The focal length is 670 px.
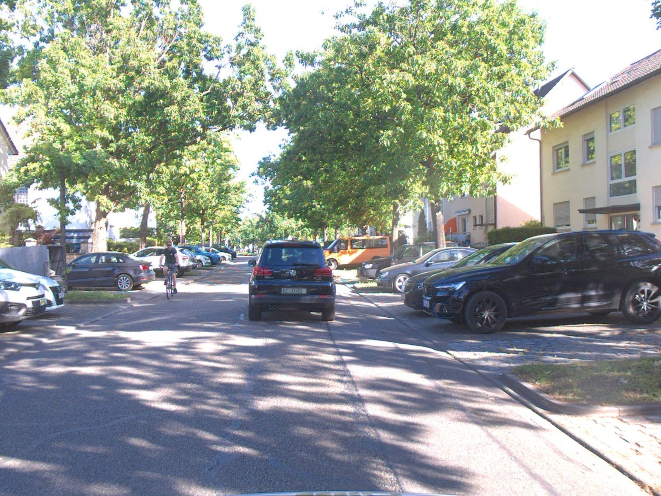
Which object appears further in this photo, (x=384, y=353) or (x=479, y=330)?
(x=479, y=330)

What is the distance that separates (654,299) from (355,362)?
257 inches

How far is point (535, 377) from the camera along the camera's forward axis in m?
7.61

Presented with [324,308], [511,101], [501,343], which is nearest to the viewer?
[501,343]

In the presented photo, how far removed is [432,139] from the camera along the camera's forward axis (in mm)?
21842

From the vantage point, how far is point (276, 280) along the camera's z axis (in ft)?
42.9

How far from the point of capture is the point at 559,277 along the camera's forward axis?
1192 cm

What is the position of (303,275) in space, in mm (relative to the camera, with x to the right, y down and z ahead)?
(-540, 508, 13124)

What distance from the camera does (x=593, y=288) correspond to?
11931 mm

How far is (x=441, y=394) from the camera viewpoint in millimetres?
7152

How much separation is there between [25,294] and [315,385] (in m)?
7.94

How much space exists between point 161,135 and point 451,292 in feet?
64.9

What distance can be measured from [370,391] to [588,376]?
2415 millimetres

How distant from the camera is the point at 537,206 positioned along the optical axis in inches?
1733

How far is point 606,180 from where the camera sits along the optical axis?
29.3 meters

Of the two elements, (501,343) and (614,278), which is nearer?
(501,343)

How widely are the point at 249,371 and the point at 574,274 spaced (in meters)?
6.48

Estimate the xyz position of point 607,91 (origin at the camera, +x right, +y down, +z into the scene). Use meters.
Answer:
(11.65, -6.28, 28.38)

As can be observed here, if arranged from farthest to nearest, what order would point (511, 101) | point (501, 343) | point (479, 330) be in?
1. point (511, 101)
2. point (479, 330)
3. point (501, 343)

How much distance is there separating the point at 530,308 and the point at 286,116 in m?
21.7

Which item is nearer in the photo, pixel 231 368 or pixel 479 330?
pixel 231 368

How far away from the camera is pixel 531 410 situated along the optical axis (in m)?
6.61

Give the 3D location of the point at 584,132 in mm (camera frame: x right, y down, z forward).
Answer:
(11780, -5127, 31193)
